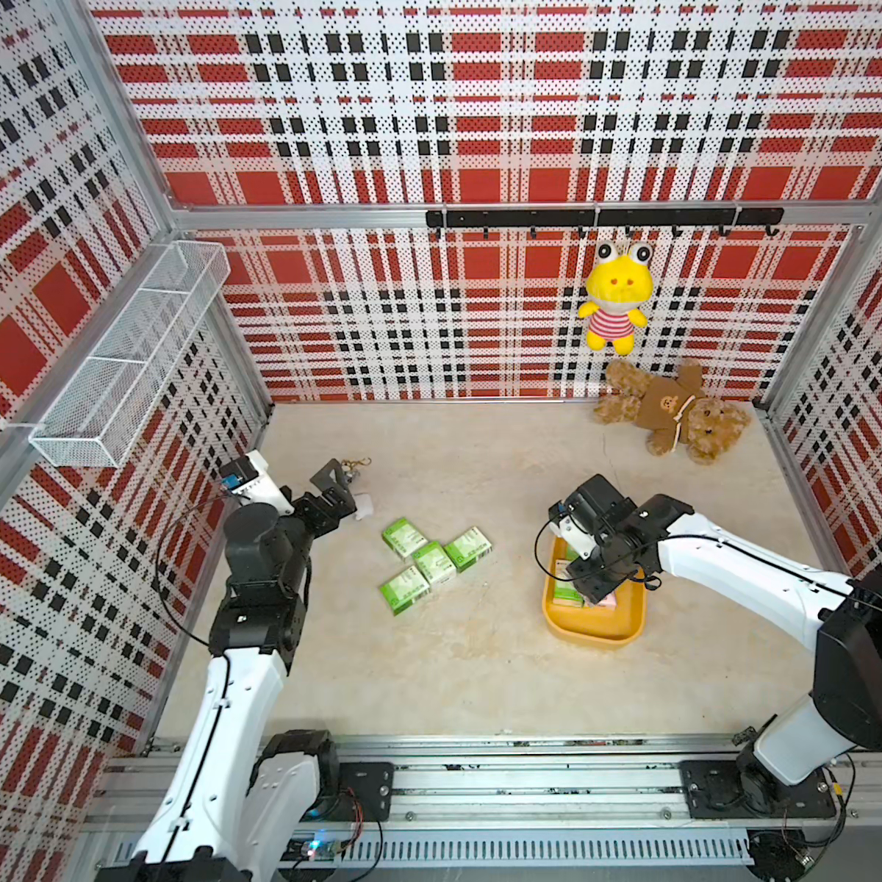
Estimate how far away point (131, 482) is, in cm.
83.8
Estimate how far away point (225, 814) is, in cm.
42.4
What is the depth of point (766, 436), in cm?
120.4
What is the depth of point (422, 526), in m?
1.03
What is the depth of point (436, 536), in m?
1.01
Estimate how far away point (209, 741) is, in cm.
46.1
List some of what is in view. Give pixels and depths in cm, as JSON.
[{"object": "yellow frog plush toy", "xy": [613, 314], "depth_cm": 99.9}, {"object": "white wire mesh basket", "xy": [103, 409], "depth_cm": 70.9}, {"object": "brown teddy bear", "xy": [676, 412], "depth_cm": 111.4}, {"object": "aluminium base rail", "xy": [470, 805], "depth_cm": 74.3}]
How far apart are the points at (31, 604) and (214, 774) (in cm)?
40.6
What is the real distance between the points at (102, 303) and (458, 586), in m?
0.70
